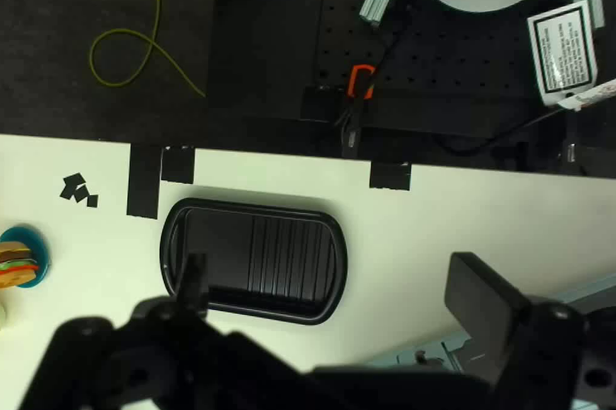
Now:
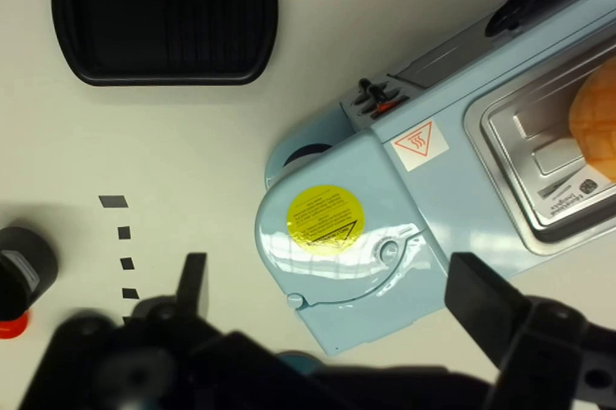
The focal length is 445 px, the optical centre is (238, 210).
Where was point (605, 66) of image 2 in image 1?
out of view
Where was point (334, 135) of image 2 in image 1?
hidden
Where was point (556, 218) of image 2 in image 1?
out of view
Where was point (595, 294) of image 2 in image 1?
out of view
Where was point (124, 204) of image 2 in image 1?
hidden
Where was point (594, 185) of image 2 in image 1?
out of view
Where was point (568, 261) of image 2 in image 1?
out of view
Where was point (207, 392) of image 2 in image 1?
on the gripper
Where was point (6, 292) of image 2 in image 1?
out of view
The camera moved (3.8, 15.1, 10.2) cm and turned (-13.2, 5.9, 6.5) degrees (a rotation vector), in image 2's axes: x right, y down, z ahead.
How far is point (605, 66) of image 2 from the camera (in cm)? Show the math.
In image 1: out of view, so can't triangulate
Depth by eye ≈ 28.8 cm
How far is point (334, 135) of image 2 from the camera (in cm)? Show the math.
In image 1: hidden, so can't triangulate
Depth by eye ≈ 55.2 cm
